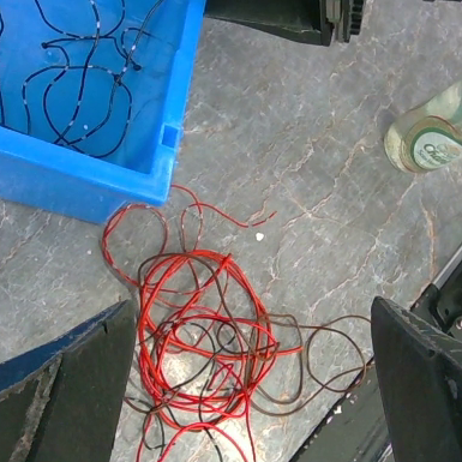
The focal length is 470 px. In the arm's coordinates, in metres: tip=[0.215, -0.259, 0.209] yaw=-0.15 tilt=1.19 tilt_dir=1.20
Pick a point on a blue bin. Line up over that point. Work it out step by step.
Blue bin: at (36, 166)
Where the gripper would land: (118, 348)
Gap right in the image ≈ -0.065 m
Gap up in the image ≈ 0.075 m
Image right, in the arm's axes = (cos(yaw), sin(yaw)) = (cos(-0.15), sin(-0.15)) = (0.989, -0.149)
Image up, in the arm's axes = (-sin(yaw), cos(yaw)) = (0.149, 0.989)
Move = gap right × image right + gap up × image up = -0.065 × (0.989, -0.149) + 0.075 × (0.149, 0.989) = (-0.053, 0.084) m
Target = tip + move = (0.215, -0.259) + (-0.053, 0.084) = (0.162, -0.175) m
Distance to move = √((-0.053)² + 0.084²) = 0.099 m
Lined up before moving (within 0.02 m)? 0.099 ≥ 0.02, so no
